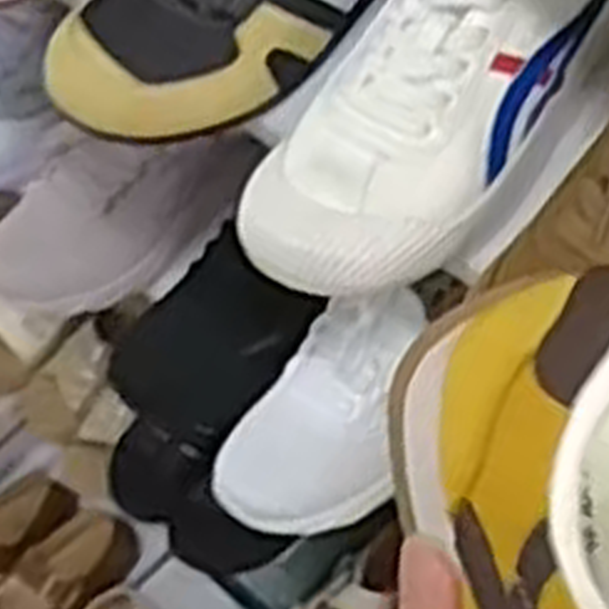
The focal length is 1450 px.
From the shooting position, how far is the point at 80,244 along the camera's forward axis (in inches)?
42.13

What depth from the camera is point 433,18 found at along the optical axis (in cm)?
61.7

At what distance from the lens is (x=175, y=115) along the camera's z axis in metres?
0.673

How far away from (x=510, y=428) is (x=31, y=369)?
1.479 m

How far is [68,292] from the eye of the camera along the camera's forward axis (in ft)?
3.554

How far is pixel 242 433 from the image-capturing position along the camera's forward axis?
0.941 m

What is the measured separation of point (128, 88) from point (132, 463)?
842 mm

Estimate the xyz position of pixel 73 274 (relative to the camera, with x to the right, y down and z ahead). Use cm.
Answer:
(-16.7, -2.1, 107.7)

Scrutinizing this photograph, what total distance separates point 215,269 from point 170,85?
12.52 inches

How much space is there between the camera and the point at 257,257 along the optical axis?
0.626 meters

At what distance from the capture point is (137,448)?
146.3 centimetres

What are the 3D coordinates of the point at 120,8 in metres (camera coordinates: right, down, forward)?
(-0.083, -0.134, 0.672)

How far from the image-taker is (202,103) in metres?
0.674

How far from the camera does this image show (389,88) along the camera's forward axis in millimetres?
620

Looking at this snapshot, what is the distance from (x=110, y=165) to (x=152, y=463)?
493mm

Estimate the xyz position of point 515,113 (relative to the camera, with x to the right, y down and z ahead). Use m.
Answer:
(0.091, -0.083, 0.621)
